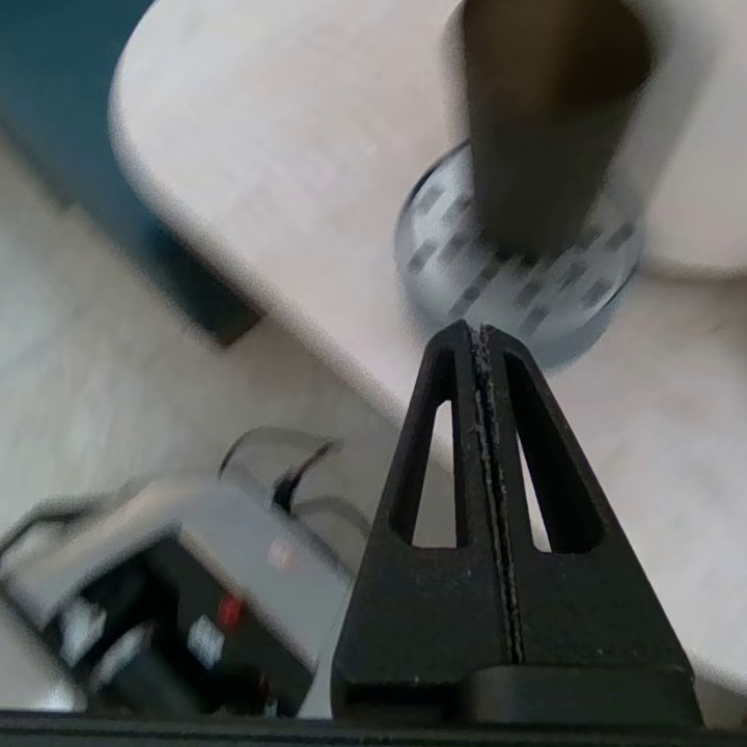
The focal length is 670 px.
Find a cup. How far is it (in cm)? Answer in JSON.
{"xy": [550, 125], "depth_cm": 23.3}
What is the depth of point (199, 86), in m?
0.442
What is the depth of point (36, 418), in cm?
117.9
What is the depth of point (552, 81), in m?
0.254
